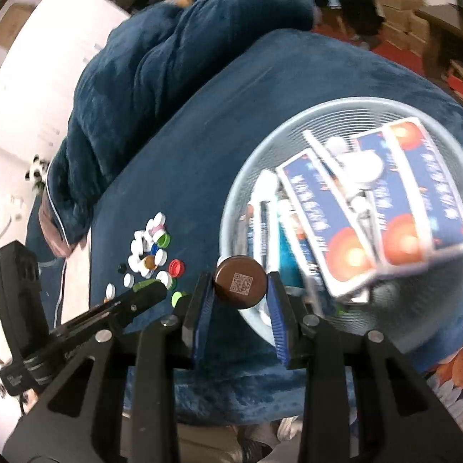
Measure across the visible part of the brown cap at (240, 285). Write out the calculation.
Real size: about 2.9 cm
Edges: (240, 255), (240, 309)
Size in the image = 309 - 255 = 54 px
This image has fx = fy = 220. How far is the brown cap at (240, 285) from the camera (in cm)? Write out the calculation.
Distance from the camera = focal length * real size / size in the image = 220 * 2.9 / 54 = 11.8 cm
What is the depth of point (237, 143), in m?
0.360
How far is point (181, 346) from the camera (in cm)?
6.5
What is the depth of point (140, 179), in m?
0.550
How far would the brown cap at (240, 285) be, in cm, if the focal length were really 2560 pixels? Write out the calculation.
Distance from the camera = focal length * real size / size in the image = 2560 * 2.9 / 54 = 137.5 cm
